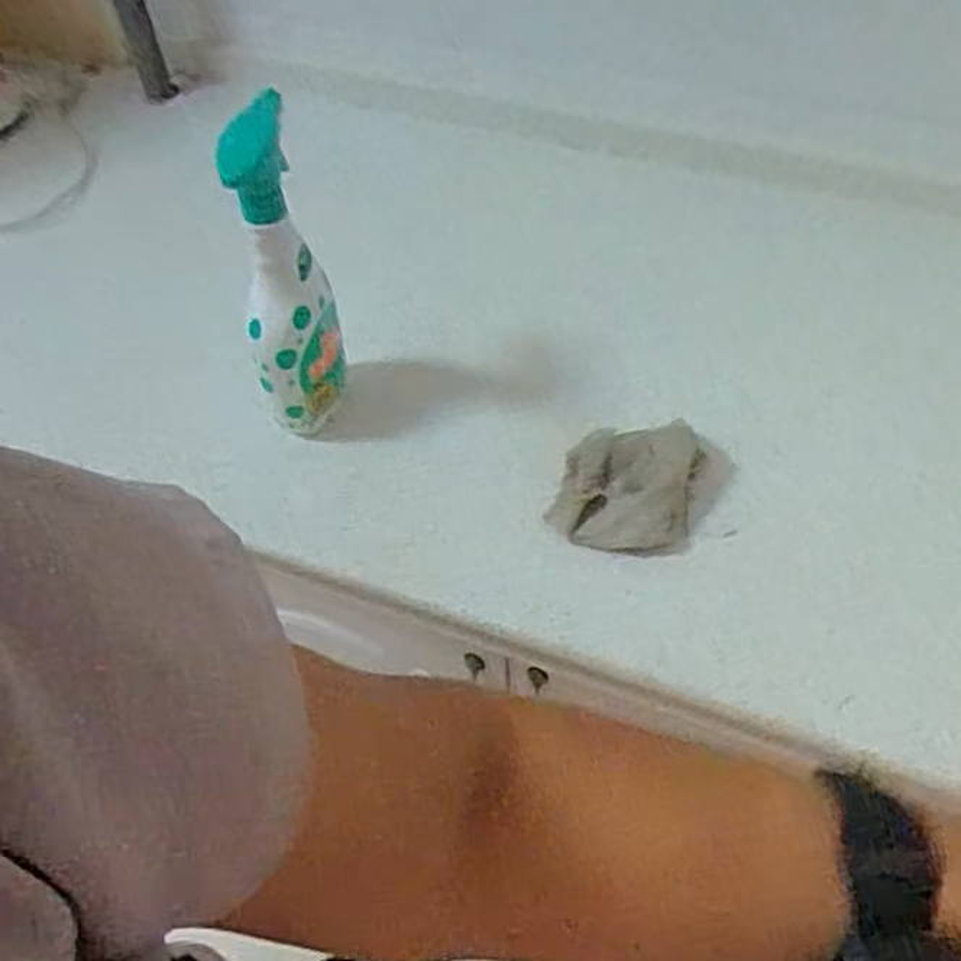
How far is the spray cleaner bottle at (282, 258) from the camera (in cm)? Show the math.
Endpoints: (251, 101), (316, 434)
Physical size ≈ 24.9 cm
Size in the image = √((316 - 251)² + (434 - 101)²) = 339 px
Focal length ≈ 940 px
Depth = focal length · physical size / size in the image = 940 · 24.9 / 339 = 69.0 cm
